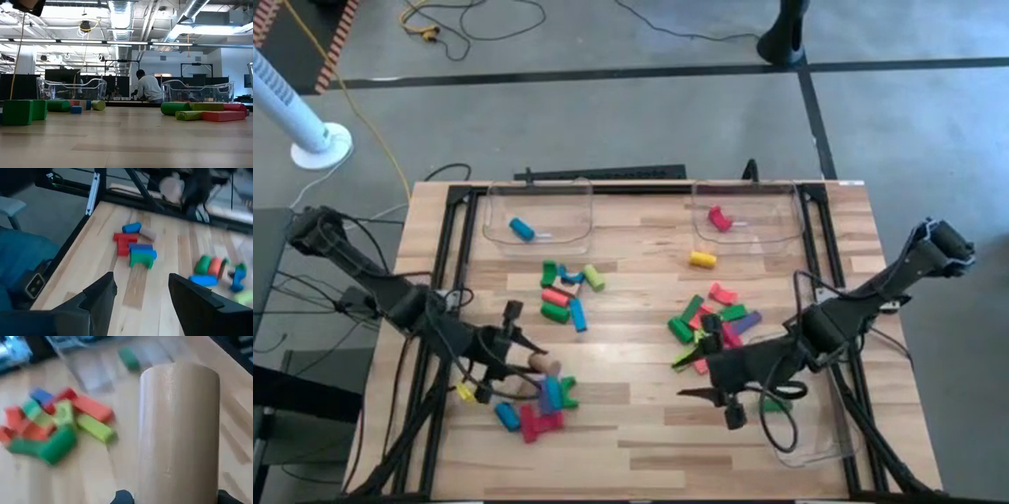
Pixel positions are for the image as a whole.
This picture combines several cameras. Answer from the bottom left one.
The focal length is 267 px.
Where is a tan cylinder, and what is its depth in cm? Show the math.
Pixel: (179, 456)
Edges: (139, 457), (217, 458)
Apparent span = sqrt((217 - 139)^2 + (458 - 457)^2) = 78 px
Physical span: about 2.5 cm
Depth = focal length * physical span / apparent span = 267 * 2.5 / 78 = 8.6 cm
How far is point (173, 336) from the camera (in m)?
0.598
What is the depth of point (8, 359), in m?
0.642
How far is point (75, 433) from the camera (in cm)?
43.7
